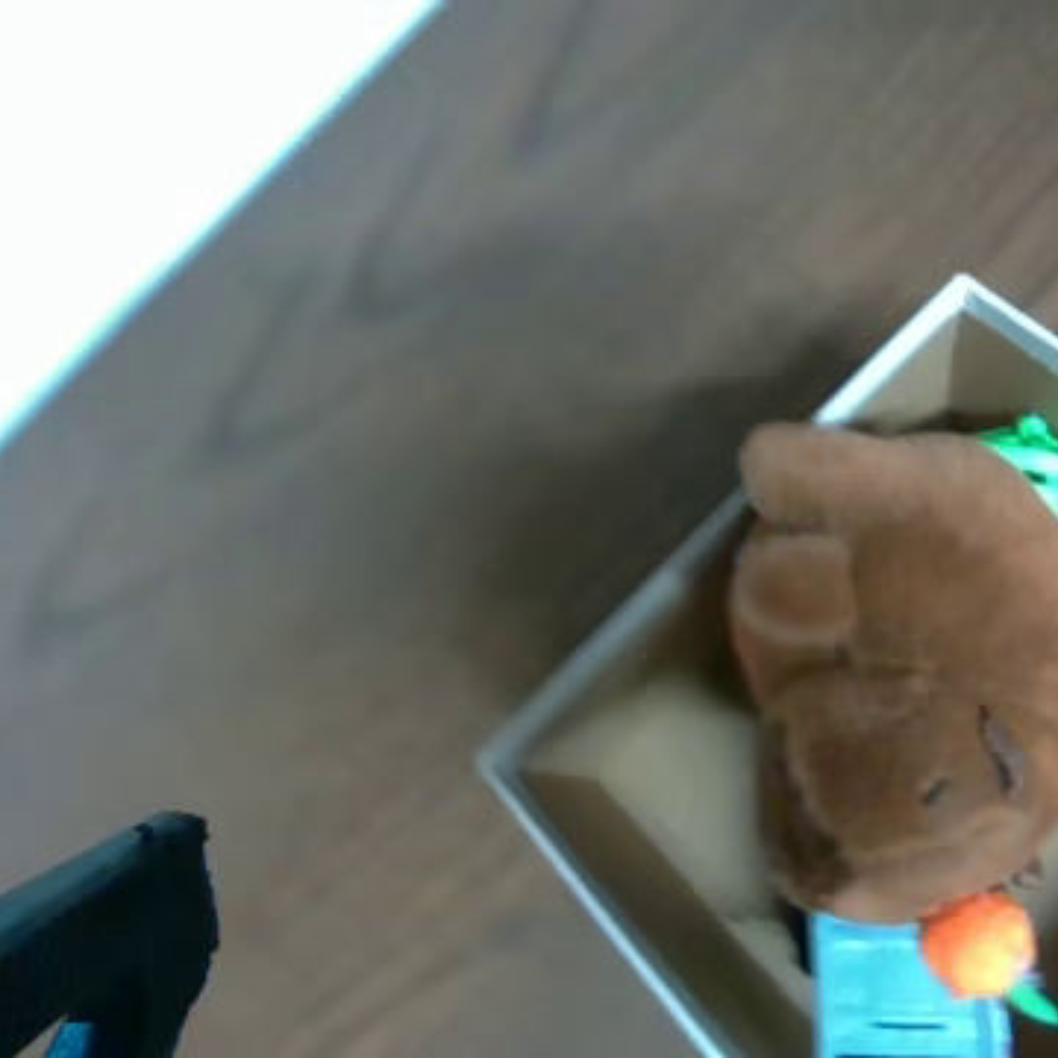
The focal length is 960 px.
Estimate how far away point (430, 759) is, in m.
0.360
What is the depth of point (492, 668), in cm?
36.5
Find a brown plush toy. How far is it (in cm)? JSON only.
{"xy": [924, 627], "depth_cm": 20.1}
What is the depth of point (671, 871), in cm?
32.2
